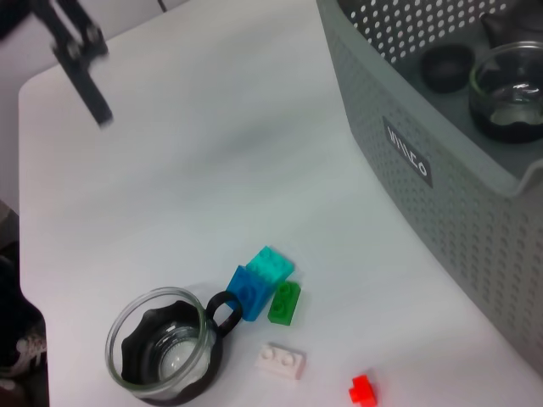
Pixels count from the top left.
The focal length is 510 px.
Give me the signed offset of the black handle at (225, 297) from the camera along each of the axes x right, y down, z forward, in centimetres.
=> (-3.7, 6.6, 37.1)
